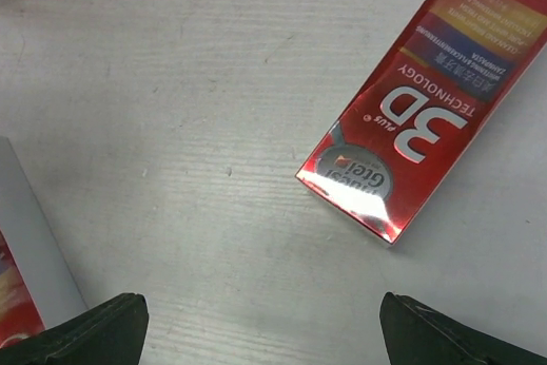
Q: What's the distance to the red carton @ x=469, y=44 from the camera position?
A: Approximately 18.0 cm
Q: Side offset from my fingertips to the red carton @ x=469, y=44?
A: Right by 9.3 cm
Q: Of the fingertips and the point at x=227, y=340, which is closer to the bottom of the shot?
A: The point at x=227, y=340
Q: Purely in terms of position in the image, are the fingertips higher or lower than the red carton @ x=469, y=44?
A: Lower
